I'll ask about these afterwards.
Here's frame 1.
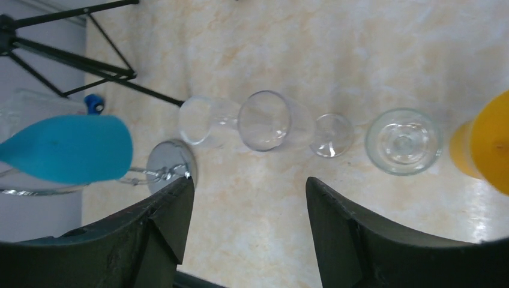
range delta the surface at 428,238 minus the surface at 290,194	-36.7 centimeters
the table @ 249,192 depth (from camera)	47.6 centimeters
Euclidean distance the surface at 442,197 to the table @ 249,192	29.0 centimeters
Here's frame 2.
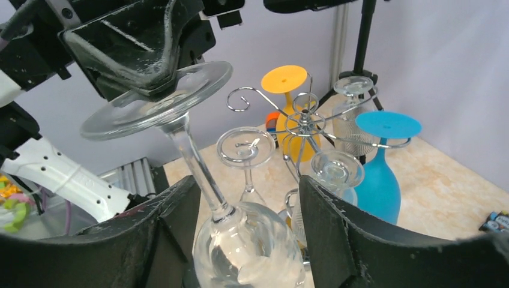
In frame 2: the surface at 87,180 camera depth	45.7 centimeters
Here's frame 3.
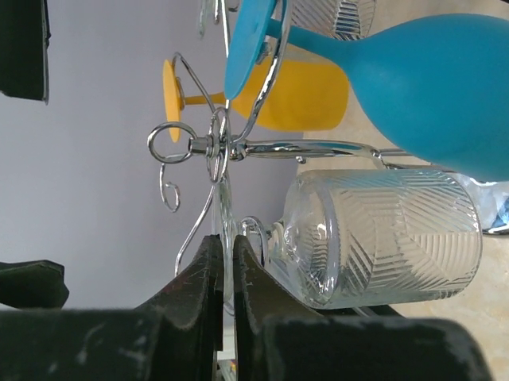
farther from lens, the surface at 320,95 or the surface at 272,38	the surface at 320,95
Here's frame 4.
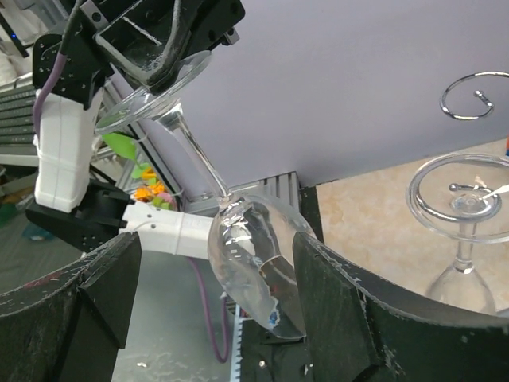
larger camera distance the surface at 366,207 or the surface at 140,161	the surface at 140,161
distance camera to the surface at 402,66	65.6 centimeters
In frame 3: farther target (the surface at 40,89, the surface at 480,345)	the surface at 480,345
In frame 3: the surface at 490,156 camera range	17.3 centimeters
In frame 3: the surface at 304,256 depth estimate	15.1 centimeters
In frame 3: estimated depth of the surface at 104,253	70.8 centimeters
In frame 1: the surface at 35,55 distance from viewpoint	73.8 centimeters
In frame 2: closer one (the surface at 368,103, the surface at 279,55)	the surface at 368,103
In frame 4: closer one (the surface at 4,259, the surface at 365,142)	the surface at 365,142
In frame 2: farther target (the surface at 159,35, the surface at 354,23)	the surface at 354,23
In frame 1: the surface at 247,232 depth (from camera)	47.6 centimeters
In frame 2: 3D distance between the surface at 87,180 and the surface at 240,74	51.5 centimeters
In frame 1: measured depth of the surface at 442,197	32.5 centimeters
